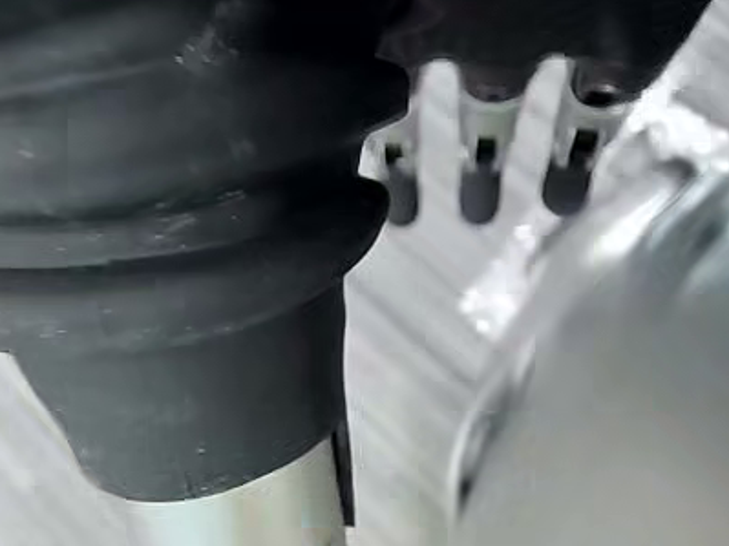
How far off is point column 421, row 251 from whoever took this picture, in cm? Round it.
Approx. 61 centimeters.
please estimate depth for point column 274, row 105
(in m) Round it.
Approx. 0.06 meters.
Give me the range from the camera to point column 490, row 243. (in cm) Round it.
Approx. 59 centimeters.
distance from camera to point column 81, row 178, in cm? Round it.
Approx. 5 centimeters.
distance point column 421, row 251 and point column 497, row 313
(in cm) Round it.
Approx. 11 centimeters.
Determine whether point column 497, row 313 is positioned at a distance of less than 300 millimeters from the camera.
Nope.
